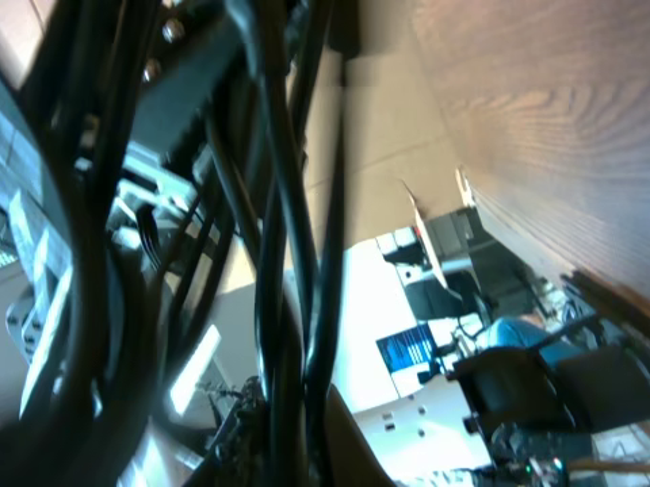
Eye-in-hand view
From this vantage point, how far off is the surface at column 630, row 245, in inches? It's about 14.7 inches away.
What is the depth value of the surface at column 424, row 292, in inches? Somewhere near 150.3 inches.
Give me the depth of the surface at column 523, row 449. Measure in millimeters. It's 351 millimeters away.
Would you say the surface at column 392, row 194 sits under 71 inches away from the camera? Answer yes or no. Yes
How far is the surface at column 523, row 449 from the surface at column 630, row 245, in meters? That's roughly 0.189 meters.
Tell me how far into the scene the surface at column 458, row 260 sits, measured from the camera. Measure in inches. It's 146.3 inches away.
